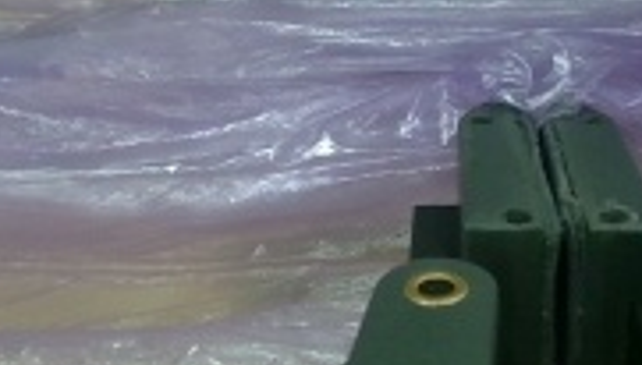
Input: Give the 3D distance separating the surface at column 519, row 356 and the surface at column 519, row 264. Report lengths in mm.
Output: Around 10 millimeters, point to point.
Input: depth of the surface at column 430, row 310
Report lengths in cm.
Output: Somewhere near 7.1 centimeters.
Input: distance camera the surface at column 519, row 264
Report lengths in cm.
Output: Around 7.9 centimeters.
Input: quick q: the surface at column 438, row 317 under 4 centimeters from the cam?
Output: Nope.
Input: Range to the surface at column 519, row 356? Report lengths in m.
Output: Somewhere near 0.081 meters.
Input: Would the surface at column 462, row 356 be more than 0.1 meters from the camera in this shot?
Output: Nope.
